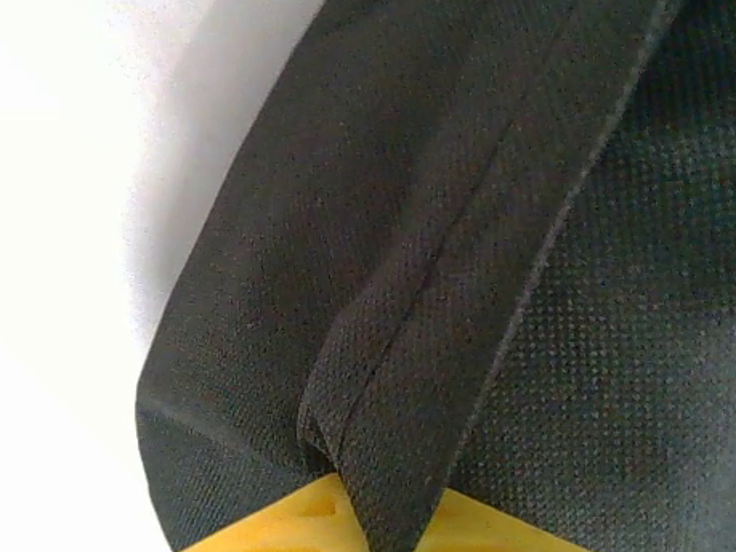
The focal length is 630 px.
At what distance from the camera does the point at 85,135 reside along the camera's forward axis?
7.10 inches

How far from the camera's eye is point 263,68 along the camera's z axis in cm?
19.6

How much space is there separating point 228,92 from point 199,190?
0.031 metres

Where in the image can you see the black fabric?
[417,373]

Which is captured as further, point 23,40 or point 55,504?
point 55,504

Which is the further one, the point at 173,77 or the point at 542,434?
the point at 173,77

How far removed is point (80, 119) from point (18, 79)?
0.018m

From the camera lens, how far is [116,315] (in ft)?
0.649

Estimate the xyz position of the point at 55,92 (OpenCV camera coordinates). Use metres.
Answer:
(-0.087, -0.051, 0.174)

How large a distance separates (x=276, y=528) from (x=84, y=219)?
5.58 inches

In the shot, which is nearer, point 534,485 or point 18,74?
point 534,485

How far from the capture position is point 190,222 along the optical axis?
199 mm

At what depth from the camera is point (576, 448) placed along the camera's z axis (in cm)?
9.4

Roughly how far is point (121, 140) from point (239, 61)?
0.140ft

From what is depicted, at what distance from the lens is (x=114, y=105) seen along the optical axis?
7.14 inches

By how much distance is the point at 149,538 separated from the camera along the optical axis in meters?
0.223

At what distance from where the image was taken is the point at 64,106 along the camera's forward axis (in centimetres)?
17.6

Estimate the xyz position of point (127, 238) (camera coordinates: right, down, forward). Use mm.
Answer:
(-74, -12, 193)
